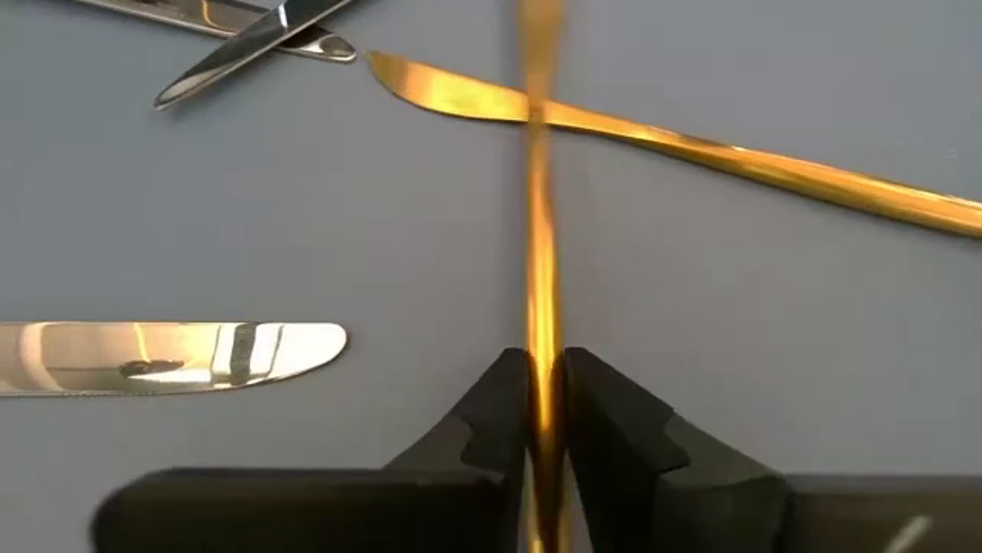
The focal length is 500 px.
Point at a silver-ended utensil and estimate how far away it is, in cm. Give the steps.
Pixel: (66, 358)
Opposite edges: (173, 323), (173, 392)
Span in pixels = 392 - 323 = 69 px
True span: about 1.6 cm
Depth = focal length * true span / span in pixels = 500 * 1.6 / 69 = 11.6 cm
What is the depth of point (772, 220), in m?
0.126
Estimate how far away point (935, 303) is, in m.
0.118
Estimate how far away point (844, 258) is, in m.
0.122
